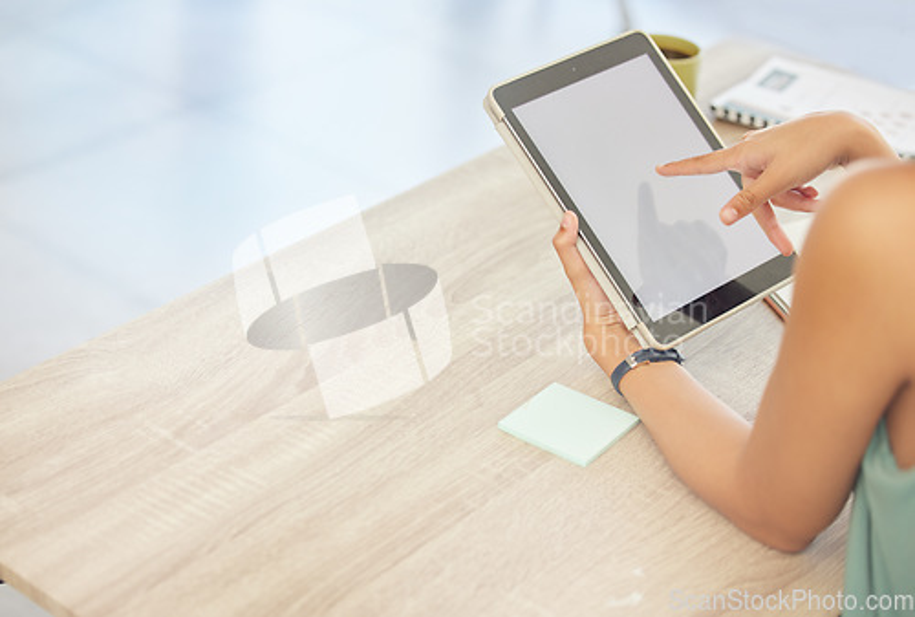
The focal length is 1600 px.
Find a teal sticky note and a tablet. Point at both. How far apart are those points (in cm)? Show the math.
Teal sticky note: at (568, 423), depth ≈ 121.5 cm
Tablet: at (624, 193), depth ≈ 127.6 cm
Difference across the image ≈ 18.6 cm
Depth difference = 127.6 − 121.5 = 6.1 cm
Distance = √(difference across the image² + depth difference²) = √(18.6² + 6.1²) = 19.6 cm
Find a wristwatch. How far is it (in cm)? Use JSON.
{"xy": [641, 361], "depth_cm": 123.1}
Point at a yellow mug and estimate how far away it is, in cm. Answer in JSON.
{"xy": [681, 57], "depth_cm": 162.6}
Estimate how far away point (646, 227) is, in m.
1.273
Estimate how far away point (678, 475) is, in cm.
116.6
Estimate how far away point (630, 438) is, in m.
1.206
